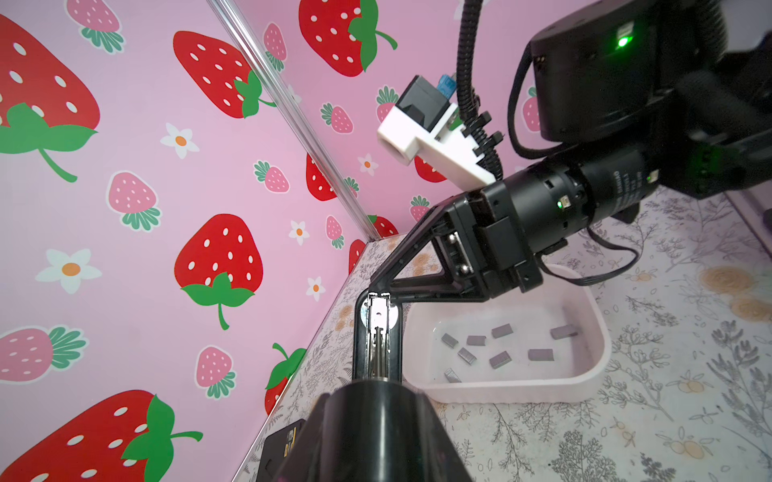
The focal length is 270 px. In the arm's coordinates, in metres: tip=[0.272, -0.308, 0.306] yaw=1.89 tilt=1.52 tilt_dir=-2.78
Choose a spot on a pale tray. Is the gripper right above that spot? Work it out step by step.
Pale tray: at (506, 392)
Where the gripper would land: (372, 408)
Offset right in the image ≈ 0.019 m
Offset up in the image ≈ 0.133 m
Image right, in the arm's axes = (cos(yaw), sin(yaw)) = (cos(1.89), sin(1.89)) = (-0.314, 0.949)
Image up, in the arm's axes = (-sin(yaw), cos(yaw)) = (-0.949, -0.314)
Move = offset right × image right + offset up × image up = 0.019 × (-0.314, 0.949) + 0.133 × (-0.949, -0.314) = (-0.132, -0.024) m
Target = tip + move = (0.272, -0.308) + (-0.132, -0.024) = (0.140, -0.332) m
Length of the move = √((-0.132)² + (-0.024)²) = 0.134 m
Lined up (within 0.02 m)? 0.134 ≥ 0.02, so no
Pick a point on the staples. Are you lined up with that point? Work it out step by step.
Staples: at (501, 360)
Where the gripper would land: (372, 408)
Offset right in the image ≈ 0.026 m
Offset up in the image ≈ 0.197 m
Image right, in the arm's axes = (cos(yaw), sin(yaw)) = (cos(1.89), sin(1.89)) = (-0.314, 0.949)
Image up, in the arm's axes = (-sin(yaw), cos(yaw)) = (-0.949, -0.314)
Move = offset right × image right + offset up × image up = 0.026 × (-0.314, 0.949) + 0.197 × (-0.949, -0.314) = (-0.195, -0.037) m
Target = tip + move = (0.272, -0.308) + (-0.195, -0.037) = (0.077, -0.345) m
Length of the move = √((-0.195)² + (-0.037)²) = 0.198 m
Lined up (within 0.02 m)? 0.198 ≥ 0.02, so no
